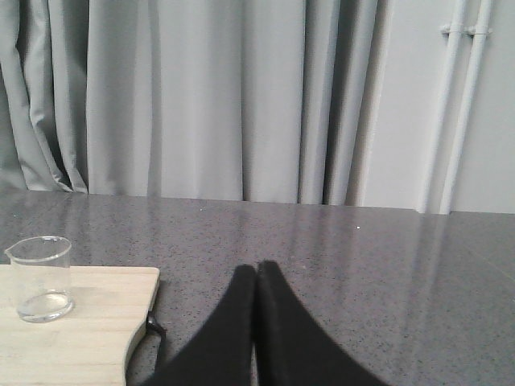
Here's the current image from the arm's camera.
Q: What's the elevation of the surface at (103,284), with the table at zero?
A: 1.9 cm.
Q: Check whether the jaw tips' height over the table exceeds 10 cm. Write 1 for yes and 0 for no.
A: 1.
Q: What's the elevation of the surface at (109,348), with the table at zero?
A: 1.9 cm.
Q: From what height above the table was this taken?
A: 23.6 cm.
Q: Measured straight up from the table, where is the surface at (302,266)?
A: 0.0 cm.
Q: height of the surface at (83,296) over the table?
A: 1.8 cm.
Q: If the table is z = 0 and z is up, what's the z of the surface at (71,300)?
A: 2.0 cm.
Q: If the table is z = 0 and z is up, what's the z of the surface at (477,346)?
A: 0.0 cm.
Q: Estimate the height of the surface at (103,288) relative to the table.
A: 1.9 cm.
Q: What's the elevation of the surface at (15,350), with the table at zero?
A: 1.9 cm.
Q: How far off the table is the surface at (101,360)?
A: 1.9 cm.
